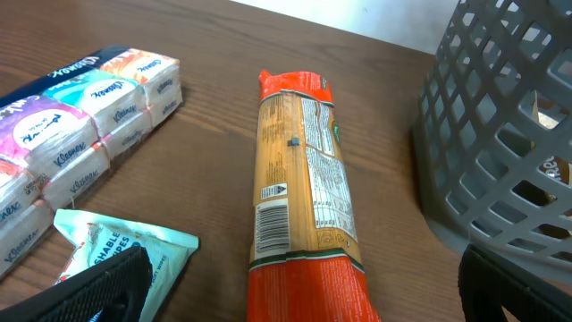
distance left right from fingers to the PanTree pouch at (102, 235), in centimeters? A rough figure will do. Say it as you would aloud.
Eleven centimetres left
What's the camera's distance to the PanTree pouch at (102, 235), in centimeters? A rough figure will do. Say it as you would aloud.
Seventeen centimetres
